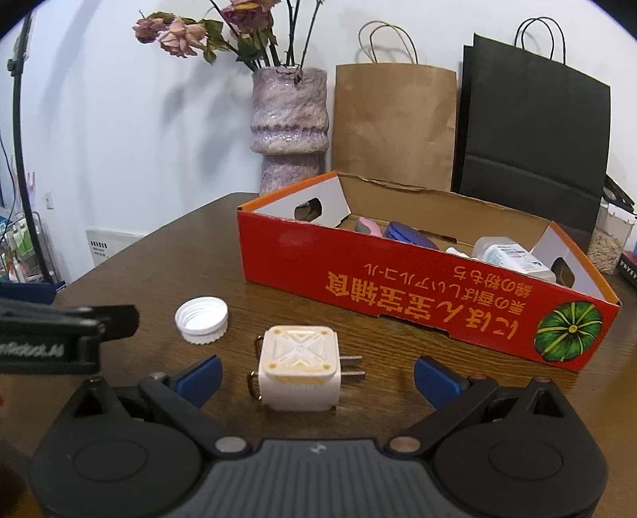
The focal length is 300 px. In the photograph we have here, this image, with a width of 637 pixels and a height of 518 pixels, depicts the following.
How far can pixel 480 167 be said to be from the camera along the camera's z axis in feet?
1.13

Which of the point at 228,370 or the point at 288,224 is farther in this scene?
the point at 288,224

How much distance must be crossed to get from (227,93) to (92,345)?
0.61 m

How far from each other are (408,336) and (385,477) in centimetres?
17.4

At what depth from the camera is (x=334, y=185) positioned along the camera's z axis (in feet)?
1.29

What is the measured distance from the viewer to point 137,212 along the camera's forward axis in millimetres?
735

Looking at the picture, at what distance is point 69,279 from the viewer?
1105 mm

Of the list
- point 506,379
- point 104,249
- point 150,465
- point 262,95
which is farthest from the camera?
point 104,249

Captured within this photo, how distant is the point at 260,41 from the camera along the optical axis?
1.051ft

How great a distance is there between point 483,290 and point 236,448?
18.0cm

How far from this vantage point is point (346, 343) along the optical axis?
20.5cm

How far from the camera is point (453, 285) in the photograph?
7.32 inches

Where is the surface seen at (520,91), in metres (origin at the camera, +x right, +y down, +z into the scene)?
(0.281, -0.275, 0.271)

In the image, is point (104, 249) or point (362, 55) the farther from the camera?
point (104, 249)

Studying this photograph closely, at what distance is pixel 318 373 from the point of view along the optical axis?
14.0 centimetres

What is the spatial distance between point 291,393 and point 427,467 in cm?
9.9

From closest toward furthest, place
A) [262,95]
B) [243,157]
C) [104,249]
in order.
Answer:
[262,95], [243,157], [104,249]

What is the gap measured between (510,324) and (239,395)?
0.19 metres

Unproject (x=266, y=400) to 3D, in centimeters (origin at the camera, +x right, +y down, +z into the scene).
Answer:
(-2.7, 5.7, 14.0)

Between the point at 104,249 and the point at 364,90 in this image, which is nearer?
the point at 364,90

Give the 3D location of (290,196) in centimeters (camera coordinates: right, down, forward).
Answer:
(-3.0, -9.8, 30.4)

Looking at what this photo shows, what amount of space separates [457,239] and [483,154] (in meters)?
0.13

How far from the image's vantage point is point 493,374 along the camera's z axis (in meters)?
0.18
